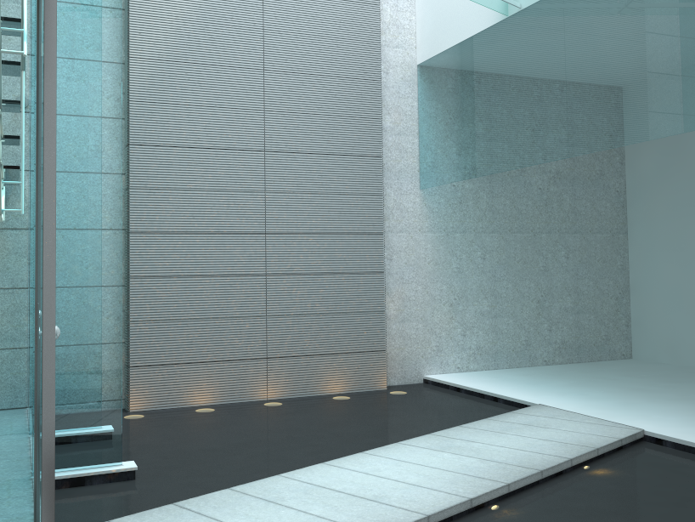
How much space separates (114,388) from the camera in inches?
140

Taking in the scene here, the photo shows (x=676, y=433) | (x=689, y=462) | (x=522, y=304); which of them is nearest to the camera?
(x=689, y=462)

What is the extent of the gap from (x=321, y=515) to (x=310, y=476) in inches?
20.9

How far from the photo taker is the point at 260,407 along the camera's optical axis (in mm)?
5344

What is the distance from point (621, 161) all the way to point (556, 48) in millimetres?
2913

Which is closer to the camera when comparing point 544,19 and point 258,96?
point 544,19

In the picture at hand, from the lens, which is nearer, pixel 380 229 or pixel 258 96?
pixel 258 96

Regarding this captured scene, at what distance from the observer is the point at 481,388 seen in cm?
568

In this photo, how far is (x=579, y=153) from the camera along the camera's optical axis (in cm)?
458

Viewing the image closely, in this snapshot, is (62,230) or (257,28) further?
(257,28)

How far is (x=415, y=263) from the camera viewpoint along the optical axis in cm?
638

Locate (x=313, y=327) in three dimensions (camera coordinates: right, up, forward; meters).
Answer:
(-0.26, -0.51, 5.80)

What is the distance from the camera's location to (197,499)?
3017 millimetres

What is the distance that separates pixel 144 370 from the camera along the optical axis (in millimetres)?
5278

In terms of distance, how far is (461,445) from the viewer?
3.85 metres

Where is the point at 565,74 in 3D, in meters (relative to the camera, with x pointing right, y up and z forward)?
(1.37, 1.17, 4.68)

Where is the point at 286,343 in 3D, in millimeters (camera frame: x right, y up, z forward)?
(-457, -616, 5699)

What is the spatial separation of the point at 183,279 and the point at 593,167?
4.08 m

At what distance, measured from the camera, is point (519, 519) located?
290cm

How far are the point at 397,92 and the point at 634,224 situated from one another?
8.95ft

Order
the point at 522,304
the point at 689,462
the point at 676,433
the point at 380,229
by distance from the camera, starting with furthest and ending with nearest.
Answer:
1. the point at 522,304
2. the point at 380,229
3. the point at 676,433
4. the point at 689,462

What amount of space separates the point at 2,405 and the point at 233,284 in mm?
1734

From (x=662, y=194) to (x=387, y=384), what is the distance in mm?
3111
